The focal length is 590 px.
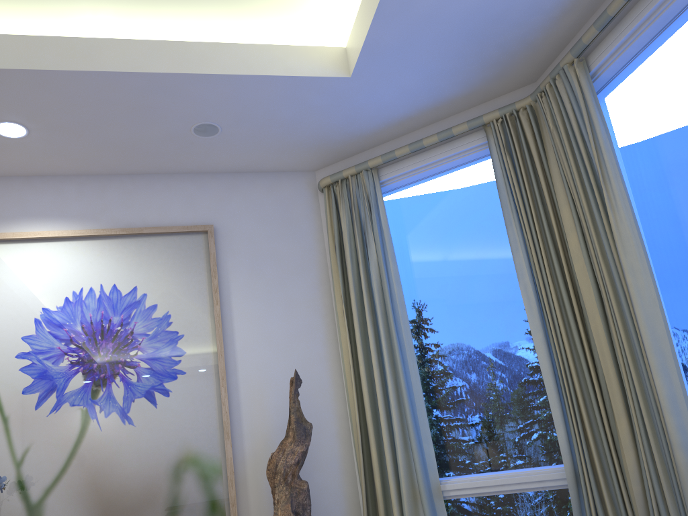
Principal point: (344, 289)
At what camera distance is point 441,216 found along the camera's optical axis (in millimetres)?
2941

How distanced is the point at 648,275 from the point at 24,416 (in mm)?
2597

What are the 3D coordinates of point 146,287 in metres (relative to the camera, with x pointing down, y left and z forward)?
(-0.01, 0.96, 2.88)

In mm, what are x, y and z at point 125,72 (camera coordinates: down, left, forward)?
(-835, 836, 2282)

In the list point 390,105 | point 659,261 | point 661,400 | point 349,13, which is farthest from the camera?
point 390,105

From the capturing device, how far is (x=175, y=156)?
2928 millimetres

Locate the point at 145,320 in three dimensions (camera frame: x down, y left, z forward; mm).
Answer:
(144, 946, 2835)

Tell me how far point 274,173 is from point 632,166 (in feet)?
5.79

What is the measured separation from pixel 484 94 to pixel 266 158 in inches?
44.1

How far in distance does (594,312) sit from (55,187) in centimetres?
255

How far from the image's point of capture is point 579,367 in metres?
2.42

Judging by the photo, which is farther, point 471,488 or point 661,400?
point 471,488

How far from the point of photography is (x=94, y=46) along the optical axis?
2.28 m

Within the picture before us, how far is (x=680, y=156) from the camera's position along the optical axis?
6.78ft

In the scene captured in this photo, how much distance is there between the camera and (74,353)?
8.93ft

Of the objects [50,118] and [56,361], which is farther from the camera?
[56,361]

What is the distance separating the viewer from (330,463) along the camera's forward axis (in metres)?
2.85

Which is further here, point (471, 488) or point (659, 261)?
point (471, 488)

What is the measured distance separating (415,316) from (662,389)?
117cm

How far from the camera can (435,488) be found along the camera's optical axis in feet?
8.64

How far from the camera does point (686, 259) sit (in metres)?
2.07

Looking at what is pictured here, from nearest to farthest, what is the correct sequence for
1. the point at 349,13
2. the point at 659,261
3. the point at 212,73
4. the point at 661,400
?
the point at 661,400
the point at 659,261
the point at 212,73
the point at 349,13

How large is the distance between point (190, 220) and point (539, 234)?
5.57ft
